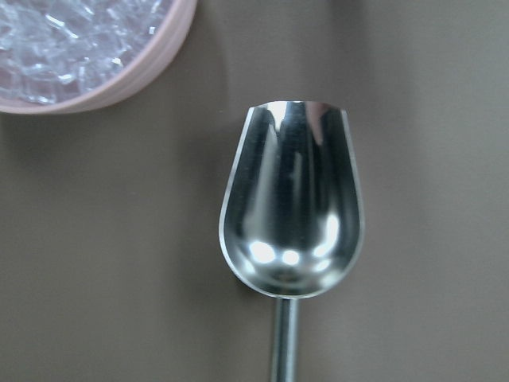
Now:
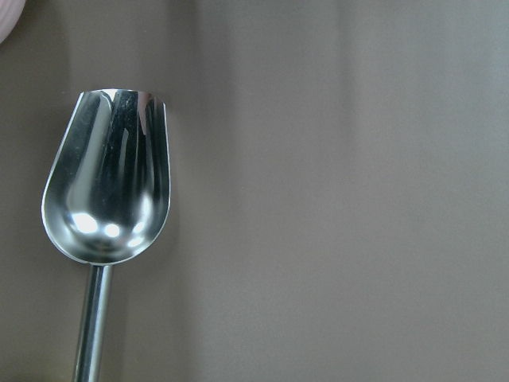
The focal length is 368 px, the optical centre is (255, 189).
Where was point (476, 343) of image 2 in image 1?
out of view
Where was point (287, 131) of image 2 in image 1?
[480, 131]
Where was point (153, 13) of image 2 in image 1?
[313, 15]
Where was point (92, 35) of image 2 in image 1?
[249, 47]
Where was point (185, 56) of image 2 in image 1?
[352, 57]
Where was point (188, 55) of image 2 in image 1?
[354, 56]
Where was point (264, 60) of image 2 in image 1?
[445, 52]
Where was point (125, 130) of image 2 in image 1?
[298, 146]
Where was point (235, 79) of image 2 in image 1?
[411, 77]
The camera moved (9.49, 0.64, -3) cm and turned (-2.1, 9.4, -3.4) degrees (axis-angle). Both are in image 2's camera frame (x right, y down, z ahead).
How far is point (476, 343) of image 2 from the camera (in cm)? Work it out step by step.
In image 1: out of view, so can't triangulate
Depth ≈ 33.8 cm
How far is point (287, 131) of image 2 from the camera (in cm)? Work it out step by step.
In image 1: (480, 131)
Lens distortion: small
Corrected for the turn = (480, 131) rotated by (2.1, -9.4, 3.4) degrees = (408, 133)
Shift in x = 408 - 287 = 121 px
Pixels from centre = 408 - 255 = 153 px
Depth = (focal length · move right - pixels from centre · move ahead) / shift = (368 · 9.49 - 153 · (-3)) / 121 = (3492.32 - (-459)) / 121 = 3951.32 / 121 = 32.7 cm
